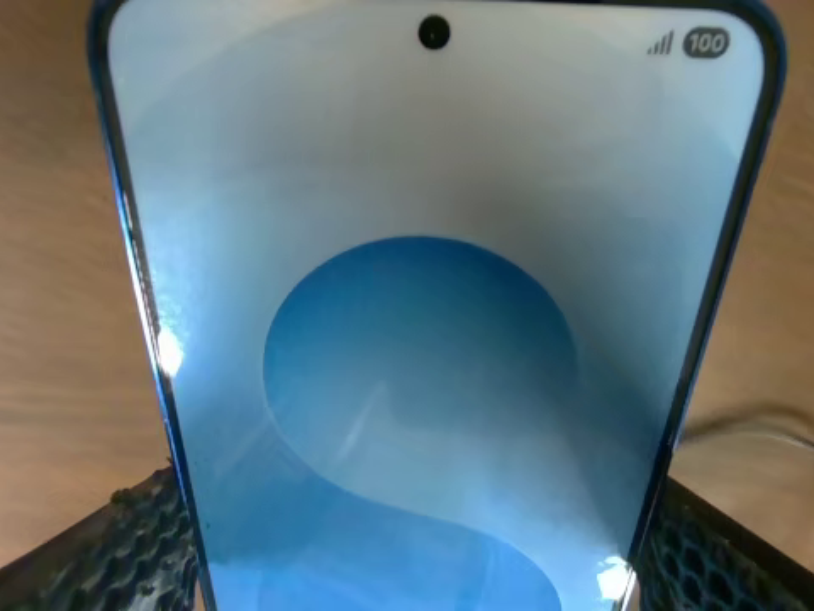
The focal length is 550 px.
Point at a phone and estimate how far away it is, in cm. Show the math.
Location: (433, 179)
Edge pixels: (139, 305), (714, 305)
Span in the image = 714 − 139 = 575 px
Actual span ≈ 7.5 cm
Distance = focal length × actual span ÷ span in the image = 550 × 7.5 ÷ 575 = 7.2 cm
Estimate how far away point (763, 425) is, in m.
0.31
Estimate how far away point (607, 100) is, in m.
0.06
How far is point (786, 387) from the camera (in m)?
0.30
